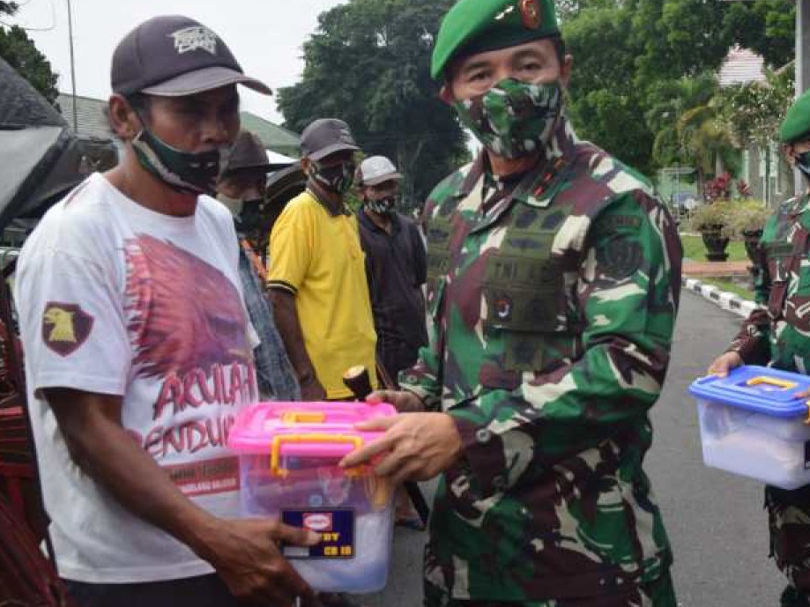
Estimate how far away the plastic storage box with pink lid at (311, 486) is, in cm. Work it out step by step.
Edge pixels: (317, 401), (317, 592)
True span ≈ 33.9 cm
Span in pixels = 592 − 401 = 191 px
Focal length ≈ 1060 px
Depth = focal length × true span ÷ span in pixels = 1060 × 33.9 ÷ 191 = 188.1 cm
